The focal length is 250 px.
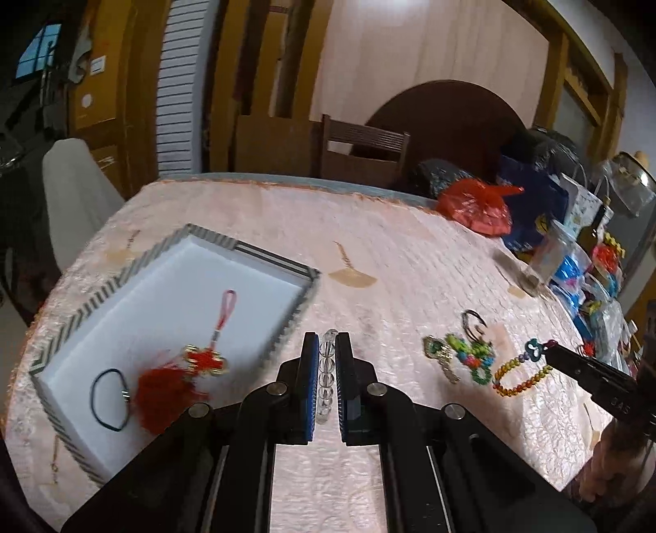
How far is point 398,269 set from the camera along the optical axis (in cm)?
40.8

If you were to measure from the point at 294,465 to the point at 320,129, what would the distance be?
41.15 inches

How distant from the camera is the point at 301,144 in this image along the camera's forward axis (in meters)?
0.928

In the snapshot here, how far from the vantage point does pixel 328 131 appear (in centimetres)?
86.2

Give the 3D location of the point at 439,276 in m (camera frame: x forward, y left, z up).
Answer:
(0.416, -0.197, -0.002)

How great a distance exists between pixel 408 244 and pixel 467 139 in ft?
3.372

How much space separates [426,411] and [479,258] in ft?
1.776

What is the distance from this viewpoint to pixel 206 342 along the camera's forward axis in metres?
0.239

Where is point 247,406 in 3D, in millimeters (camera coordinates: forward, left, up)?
(66, 25, -40)

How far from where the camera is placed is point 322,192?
590 millimetres

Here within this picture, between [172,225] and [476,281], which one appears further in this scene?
[476,281]

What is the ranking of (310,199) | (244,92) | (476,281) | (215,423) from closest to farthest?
(215,423)
(476,281)
(310,199)
(244,92)

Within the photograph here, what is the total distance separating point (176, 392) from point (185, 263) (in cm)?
19.4

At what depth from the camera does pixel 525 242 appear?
0.582m

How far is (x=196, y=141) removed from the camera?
91.7cm

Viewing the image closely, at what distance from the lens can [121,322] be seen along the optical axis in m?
0.222

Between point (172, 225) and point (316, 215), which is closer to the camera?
point (172, 225)
